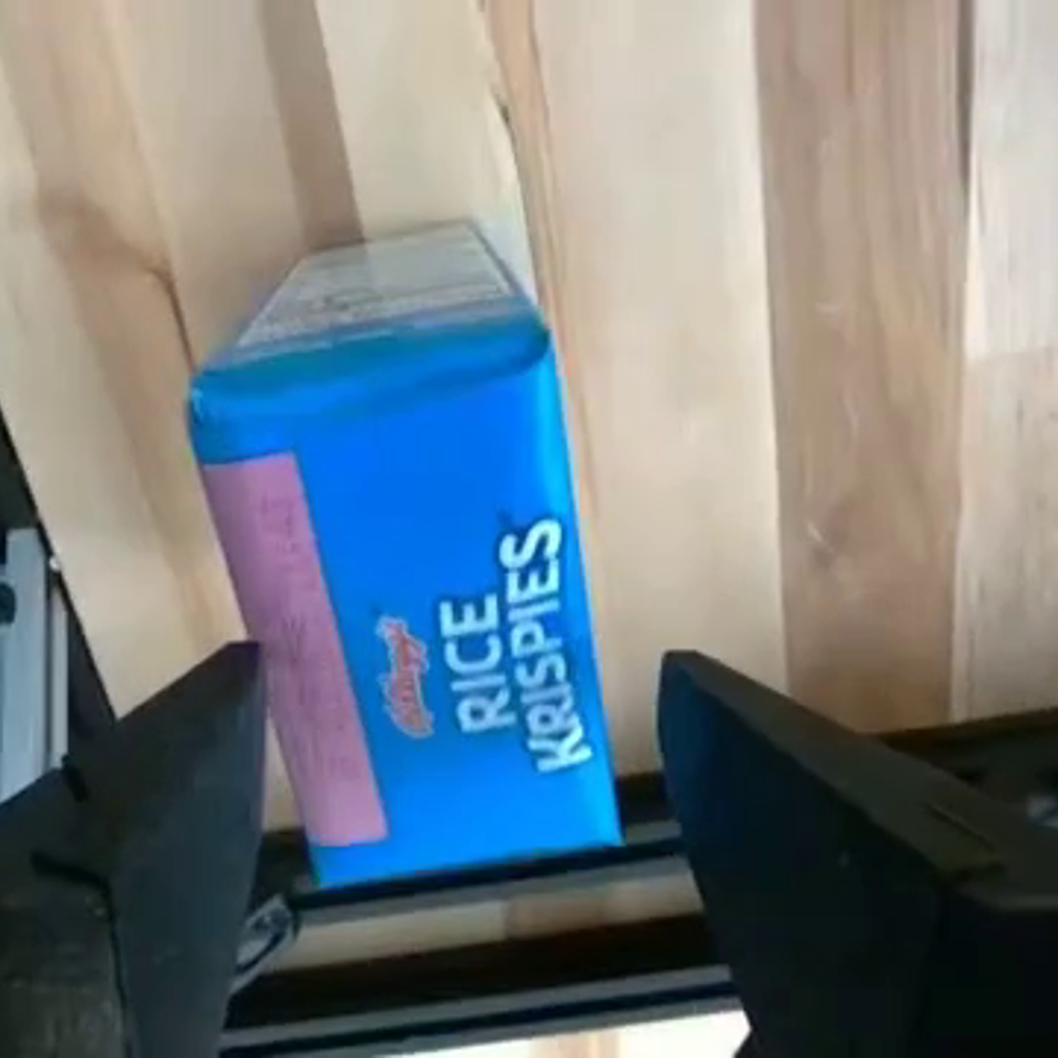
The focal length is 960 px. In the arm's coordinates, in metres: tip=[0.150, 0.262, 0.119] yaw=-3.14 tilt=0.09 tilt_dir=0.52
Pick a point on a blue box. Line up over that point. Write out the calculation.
Blue box: at (398, 559)
Where the gripper would land: (481, 688)
Error right in the image ~ -0.009 m
Error up in the image ~ 0.016 m
Image right, in the arm's axes = (cos(yaw), sin(yaw)) = (cos(-3.14), sin(-3.14)) = (-1.000, -0.002)
Image up, in the arm's axes = (-sin(yaw), cos(yaw)) = (0.002, -1.000)
Move = error right * image right + error up * image up = -0.009 * (-1.000, -0.002) + 0.016 * (0.002, -1.000) = (0.009, -0.016) m
New position = tip + move = (0.150, 0.262) + (0.009, -0.016) = (0.159, 0.246) m
Distance to move = sqrt(0.009**2 + (-0.016)**2) = 0.018 m
Lined up before the move (within 0.02 m)? 0.018 < 0.02, so yes
